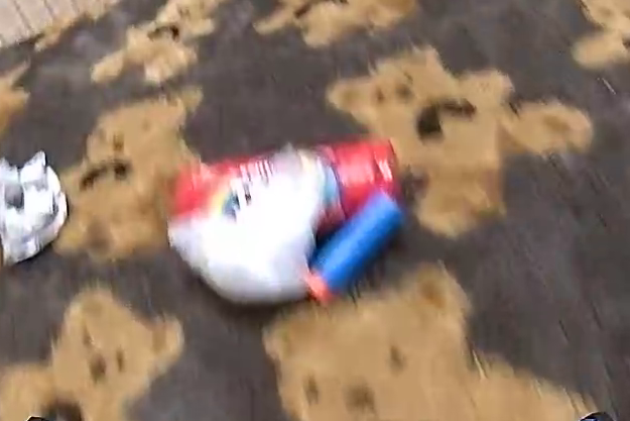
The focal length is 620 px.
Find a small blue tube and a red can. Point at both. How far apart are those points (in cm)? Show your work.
Small blue tube: at (350, 250), depth: about 22.7 cm
Red can: at (355, 169), depth: about 24.0 cm
Difference in the image plane: about 3.2 cm
Depth difference = 24.0 - 22.7 = 1.3 cm
Total distance = sqrt(difference in the image plane^2 + depth difference^2) = sqrt(3.2^2 + 1.3^2) = 3.5 cm
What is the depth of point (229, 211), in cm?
23.8
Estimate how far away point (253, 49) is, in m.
0.38
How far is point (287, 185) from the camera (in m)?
0.23
